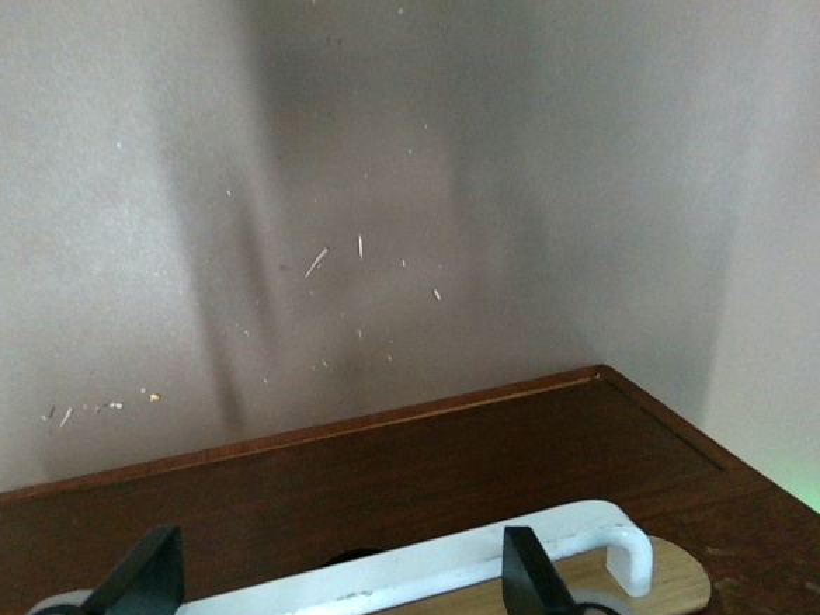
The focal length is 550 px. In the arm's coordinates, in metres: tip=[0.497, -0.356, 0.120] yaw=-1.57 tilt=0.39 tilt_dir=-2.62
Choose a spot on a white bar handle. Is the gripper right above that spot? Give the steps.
White bar handle: pixel (399, 583)
Going straight down, the gripper lands at: (340, 548)
Offset right in the image ≈ 0.014 m
Offset up in the image ≈ 0.000 m
Image right, in the arm's axes = (cos(yaw), sin(yaw)) = (cos(-1.57), sin(-1.57)) = (0.001, -1.000)
Image up, in the arm's axes = (-sin(yaw), cos(yaw)) = (1.000, 0.001)
Move = offset right · image right + offset up · image up = 0.014 · (0.001, -1.000) + 0.000 · (1.000, 0.001) = (0.000, -0.014) m
Goal = tip + move = (0.497, -0.356) + (0.000, -0.014) = (0.497, -0.370) m
Distance to move = √(0.000² + (-0.014)²) = 0.014 m
Lined up (within 0.02 m)? 0.014 < 0.02, so yes
